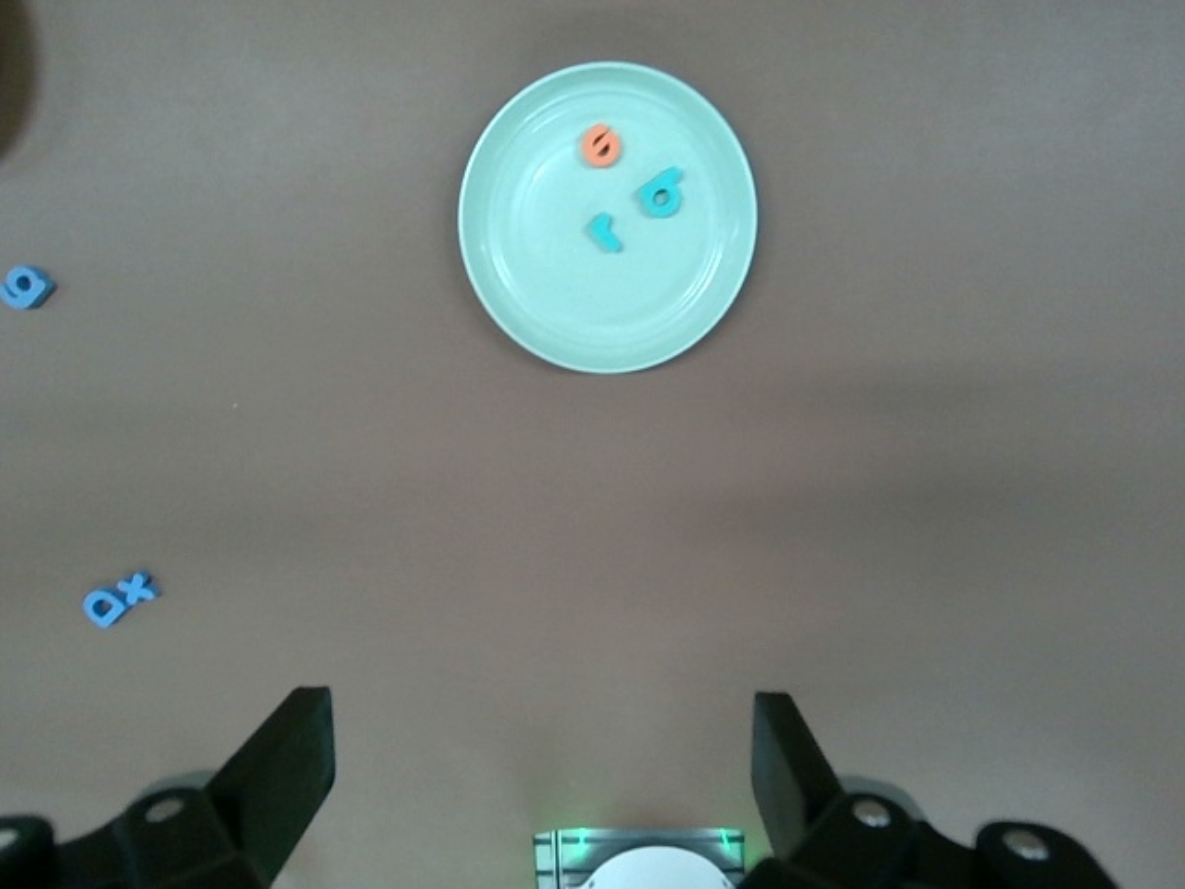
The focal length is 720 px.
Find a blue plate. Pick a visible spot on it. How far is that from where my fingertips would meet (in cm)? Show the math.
Where the fingertips would meet: pixel (550, 708), depth ~ 16.4 cm
Blue plate: pixel (595, 310), depth ~ 51.4 cm
Forward = object depth - fingertip depth = 51.4 - 16.4 = 35.0 cm
Right of the fingertips ~ 0.9 cm
Down from the fingertips ~ -15.8 cm
Total distance = sqrt(forward**2 + right**2 + down**2) = sqrt(35.0**2 + 0.9**2 + (-15.8)**2) = 38.4 cm
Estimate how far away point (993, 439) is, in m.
0.54
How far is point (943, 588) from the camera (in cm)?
57.8
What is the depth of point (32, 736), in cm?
63.8
